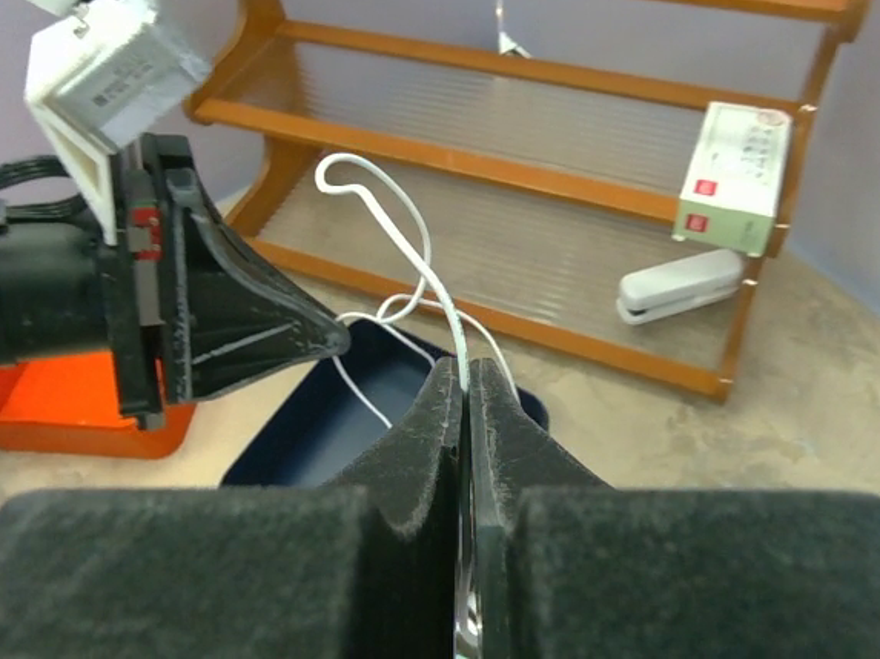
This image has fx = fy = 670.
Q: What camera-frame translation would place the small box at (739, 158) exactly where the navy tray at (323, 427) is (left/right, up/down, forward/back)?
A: left 11.6 inches / down 7.7 inches / forward 5.2 inches
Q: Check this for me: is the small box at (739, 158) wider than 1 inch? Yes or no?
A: yes
